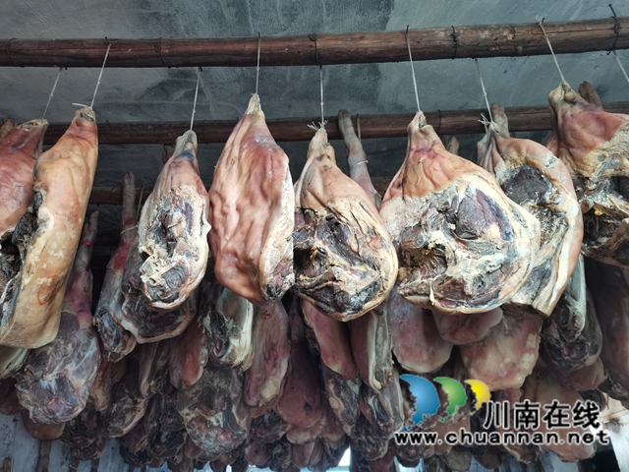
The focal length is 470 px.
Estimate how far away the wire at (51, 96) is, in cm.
145.6
